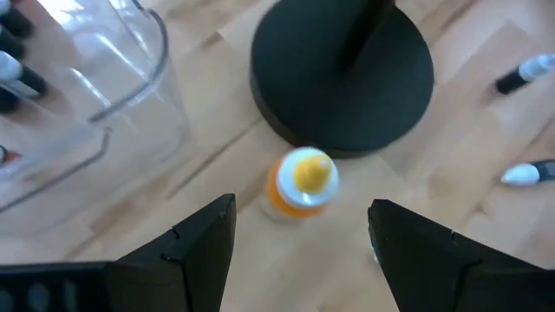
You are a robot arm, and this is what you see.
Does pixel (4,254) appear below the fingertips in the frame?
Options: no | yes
yes
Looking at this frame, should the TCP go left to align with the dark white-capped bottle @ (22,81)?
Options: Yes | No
Yes
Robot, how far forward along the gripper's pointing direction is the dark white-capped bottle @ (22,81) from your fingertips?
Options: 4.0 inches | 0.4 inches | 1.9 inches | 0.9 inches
4.0 inches
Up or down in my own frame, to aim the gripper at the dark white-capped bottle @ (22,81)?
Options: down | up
up
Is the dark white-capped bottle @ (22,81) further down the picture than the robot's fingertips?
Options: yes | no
no
